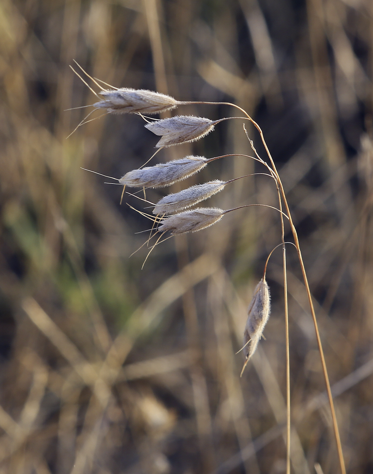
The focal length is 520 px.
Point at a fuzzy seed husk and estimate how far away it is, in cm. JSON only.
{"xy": [164, 173], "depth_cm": 11.0}
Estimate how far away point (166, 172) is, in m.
0.110
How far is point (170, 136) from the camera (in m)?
0.109
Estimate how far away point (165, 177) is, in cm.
10.9
